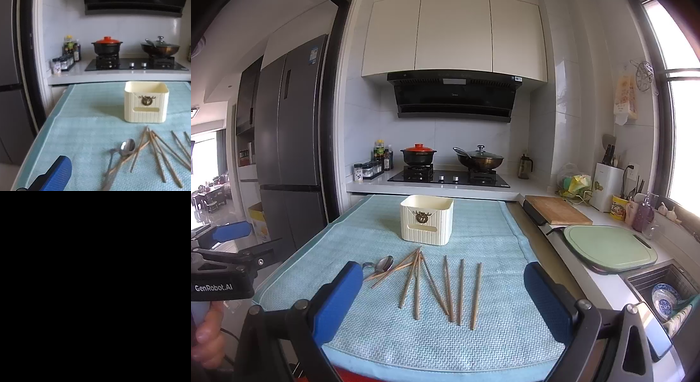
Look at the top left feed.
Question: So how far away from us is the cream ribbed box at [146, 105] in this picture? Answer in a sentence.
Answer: The camera is 56.0 cm from the cream ribbed box at [146, 105].

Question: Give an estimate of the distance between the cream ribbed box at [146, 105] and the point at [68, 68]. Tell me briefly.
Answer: Close to 79.8 cm.

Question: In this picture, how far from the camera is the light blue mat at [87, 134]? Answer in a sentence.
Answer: That's 56.6 cm.

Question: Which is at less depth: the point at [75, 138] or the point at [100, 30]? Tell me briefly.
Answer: The point at [75, 138], by the look of it.

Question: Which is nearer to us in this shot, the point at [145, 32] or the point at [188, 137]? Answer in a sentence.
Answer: The nearer one is the point at [188, 137].

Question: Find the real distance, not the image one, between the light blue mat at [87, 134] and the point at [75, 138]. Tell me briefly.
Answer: Looks like 4.6 cm.

